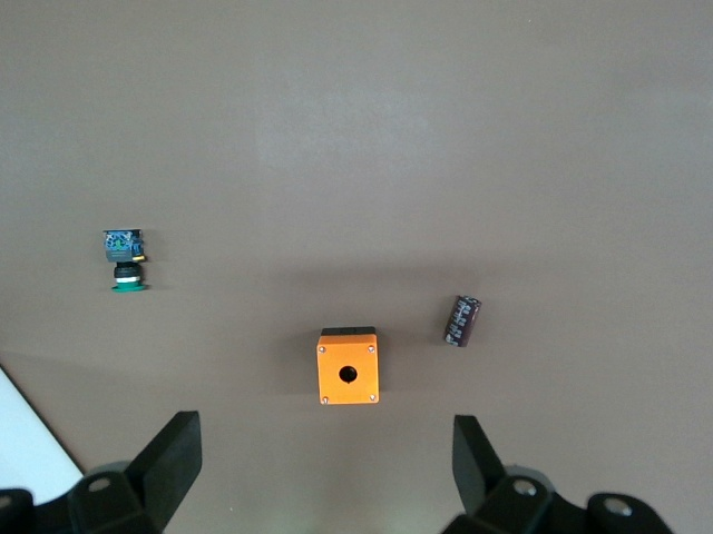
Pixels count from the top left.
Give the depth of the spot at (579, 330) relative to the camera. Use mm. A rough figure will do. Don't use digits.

Five hundred seventy millimetres

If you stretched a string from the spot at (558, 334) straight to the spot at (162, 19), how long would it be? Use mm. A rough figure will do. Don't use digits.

Six hundred thirty millimetres

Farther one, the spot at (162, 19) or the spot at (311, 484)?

The spot at (311, 484)

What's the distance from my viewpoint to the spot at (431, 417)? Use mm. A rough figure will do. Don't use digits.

Five hundred ninety-seven millimetres

